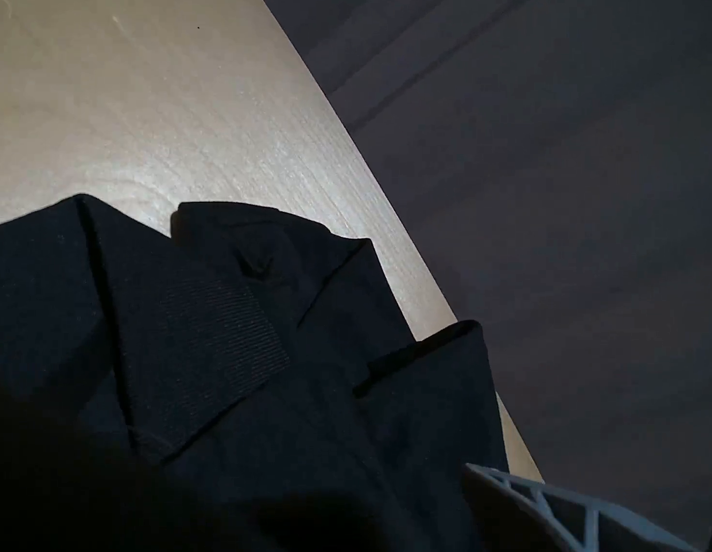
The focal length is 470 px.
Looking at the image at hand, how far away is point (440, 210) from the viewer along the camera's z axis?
32.99 inches

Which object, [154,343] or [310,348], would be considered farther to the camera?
[310,348]

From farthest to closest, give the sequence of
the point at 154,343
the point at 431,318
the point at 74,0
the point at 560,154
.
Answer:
the point at 560,154 → the point at 431,318 → the point at 74,0 → the point at 154,343

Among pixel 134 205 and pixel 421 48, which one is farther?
pixel 421 48

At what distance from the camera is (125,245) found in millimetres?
128

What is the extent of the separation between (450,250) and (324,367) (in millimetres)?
713

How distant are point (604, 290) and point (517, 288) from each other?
0.136 m

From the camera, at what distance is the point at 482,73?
2.458 feet

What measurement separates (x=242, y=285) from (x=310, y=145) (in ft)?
0.399

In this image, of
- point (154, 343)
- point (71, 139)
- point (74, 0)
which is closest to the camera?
point (154, 343)

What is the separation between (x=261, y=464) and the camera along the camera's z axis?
122 mm

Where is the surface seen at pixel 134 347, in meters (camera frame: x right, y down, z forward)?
(-0.055, 0.017, 0.112)

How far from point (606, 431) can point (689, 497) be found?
19.4cm

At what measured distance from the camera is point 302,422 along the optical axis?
13.9 centimetres

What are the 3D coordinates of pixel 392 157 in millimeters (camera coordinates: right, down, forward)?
(66, -207, 846)

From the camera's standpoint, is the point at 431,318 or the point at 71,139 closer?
the point at 71,139

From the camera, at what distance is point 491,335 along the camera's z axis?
2.819 ft

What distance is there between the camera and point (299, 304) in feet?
0.585

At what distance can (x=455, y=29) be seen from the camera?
2.439 ft

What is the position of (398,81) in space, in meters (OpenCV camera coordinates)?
(0.072, -0.321, 0.803)

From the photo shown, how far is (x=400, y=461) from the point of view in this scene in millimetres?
173

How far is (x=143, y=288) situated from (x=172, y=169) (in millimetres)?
60

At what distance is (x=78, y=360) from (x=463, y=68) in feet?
2.541
